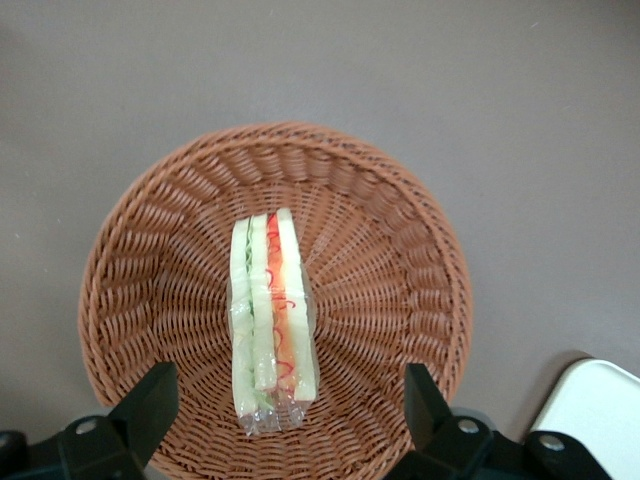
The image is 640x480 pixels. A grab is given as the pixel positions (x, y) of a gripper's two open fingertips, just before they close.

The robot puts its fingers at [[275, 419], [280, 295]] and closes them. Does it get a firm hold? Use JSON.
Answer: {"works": false, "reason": "slips"}

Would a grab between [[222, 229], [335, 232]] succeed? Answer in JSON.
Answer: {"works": false, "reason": "slips"}

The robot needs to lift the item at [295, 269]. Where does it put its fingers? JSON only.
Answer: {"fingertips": [[212, 322], [329, 298]]}

